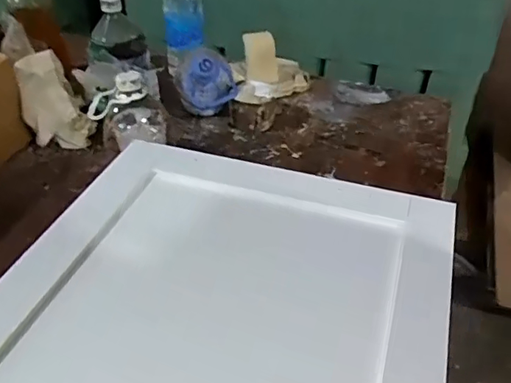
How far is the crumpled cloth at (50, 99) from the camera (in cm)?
71.1
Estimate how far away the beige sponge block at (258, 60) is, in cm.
90.2
